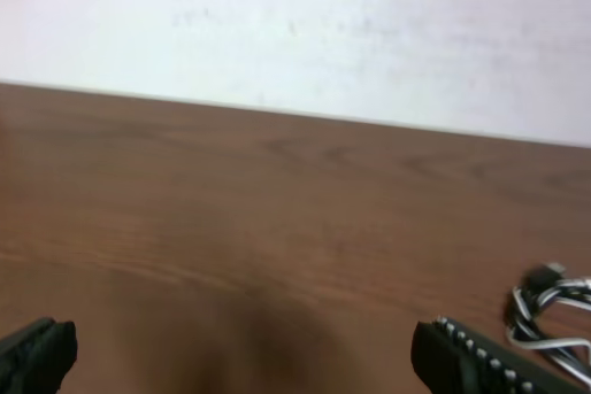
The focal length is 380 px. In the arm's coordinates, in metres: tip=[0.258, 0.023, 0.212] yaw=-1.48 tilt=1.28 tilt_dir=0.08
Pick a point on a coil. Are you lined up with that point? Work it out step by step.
Coil: pixel (561, 316)
Spot straight below the gripper: below the picture
Error right in the picture ~ 0.322 m
Error up in the picture ~ 0.147 m
Picture right, in the arm's axes = (cos(yaw), sin(yaw)) = (cos(-1.48), sin(-1.48)) = (0.091, -0.996)
Picture up, in the arm's axes = (-sin(yaw), cos(yaw)) = (0.996, 0.091)
Move = error right * picture right + error up * picture up = 0.322 * (0.091, -0.996) + 0.147 * (0.996, 0.091) = (0.176, -0.307) m
Goal = tip + move = (0.258, 0.023) + (0.176, -0.307) = (0.434, -0.284) m
Distance to move = sqrt(0.176**2 + (-0.307)**2) = 0.354 m
Lined up (within 0.02 m)? 0.354 >= 0.02, so no
